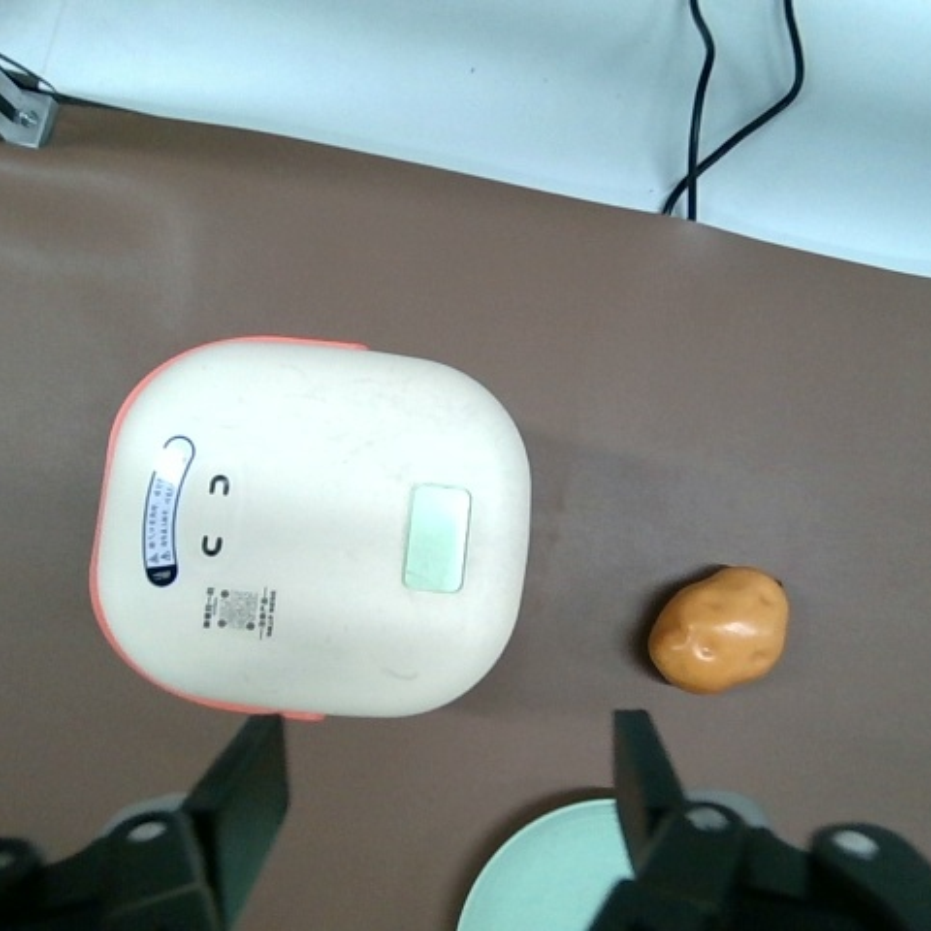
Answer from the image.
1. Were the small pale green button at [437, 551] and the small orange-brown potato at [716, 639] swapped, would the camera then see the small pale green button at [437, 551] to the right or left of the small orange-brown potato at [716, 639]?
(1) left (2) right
2
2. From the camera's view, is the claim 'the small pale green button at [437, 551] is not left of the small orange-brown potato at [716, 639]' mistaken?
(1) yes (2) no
1
